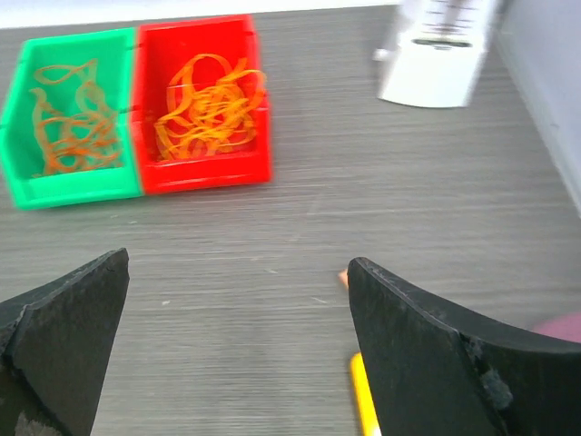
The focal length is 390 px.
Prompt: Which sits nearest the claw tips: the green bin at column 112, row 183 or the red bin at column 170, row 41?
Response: The green bin is the closer one.

